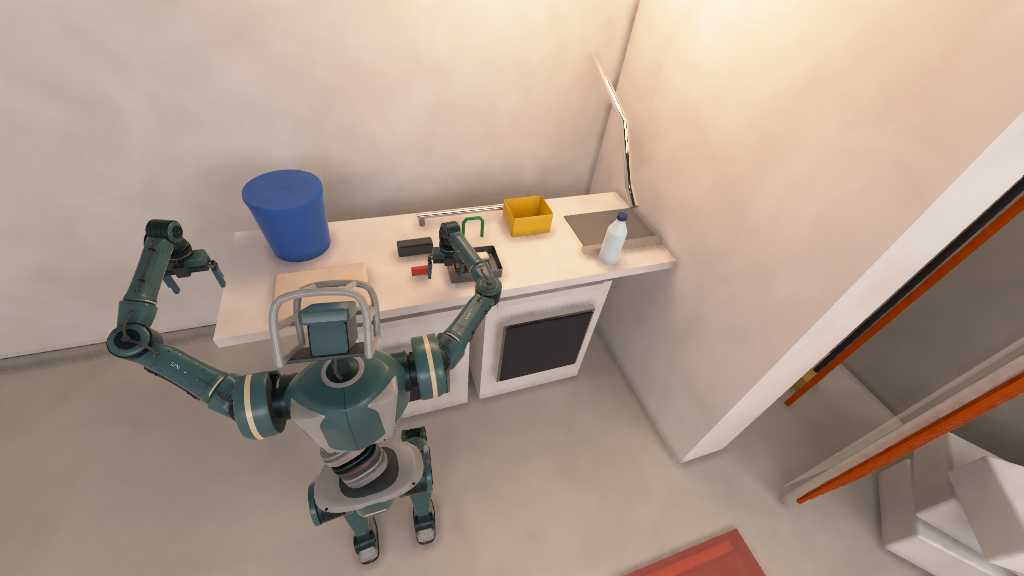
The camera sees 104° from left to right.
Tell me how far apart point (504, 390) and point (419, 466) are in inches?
44.93

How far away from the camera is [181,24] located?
1.46 meters

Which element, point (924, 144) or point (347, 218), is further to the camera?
point (347, 218)

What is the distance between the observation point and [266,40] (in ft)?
5.13

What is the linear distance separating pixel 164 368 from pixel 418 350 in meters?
0.59

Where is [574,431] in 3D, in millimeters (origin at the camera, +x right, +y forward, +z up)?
(346, 2249, -793)

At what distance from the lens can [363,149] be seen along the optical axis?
1.98 meters

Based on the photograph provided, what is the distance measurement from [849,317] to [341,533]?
2198 mm

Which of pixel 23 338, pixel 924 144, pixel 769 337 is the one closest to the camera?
pixel 924 144

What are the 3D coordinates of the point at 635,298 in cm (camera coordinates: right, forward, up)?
(69.8, 229.9, -5.9)

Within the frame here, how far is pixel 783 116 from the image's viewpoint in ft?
4.36

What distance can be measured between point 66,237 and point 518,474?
7.744ft

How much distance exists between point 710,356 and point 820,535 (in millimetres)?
1115

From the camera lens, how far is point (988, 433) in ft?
6.97

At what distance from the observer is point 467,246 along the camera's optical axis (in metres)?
1.41

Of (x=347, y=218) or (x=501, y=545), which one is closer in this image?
(x=501, y=545)

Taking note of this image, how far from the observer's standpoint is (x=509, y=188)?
240.9 cm

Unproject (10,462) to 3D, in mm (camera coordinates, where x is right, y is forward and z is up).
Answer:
(-2314, 1878, -805)

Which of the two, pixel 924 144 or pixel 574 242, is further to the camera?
pixel 574 242

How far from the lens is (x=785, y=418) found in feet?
7.99

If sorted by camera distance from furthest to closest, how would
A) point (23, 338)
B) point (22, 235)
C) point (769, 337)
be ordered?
point (23, 338) > point (22, 235) > point (769, 337)

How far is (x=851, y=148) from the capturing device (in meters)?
1.16

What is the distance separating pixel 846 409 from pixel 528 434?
2.01 metres
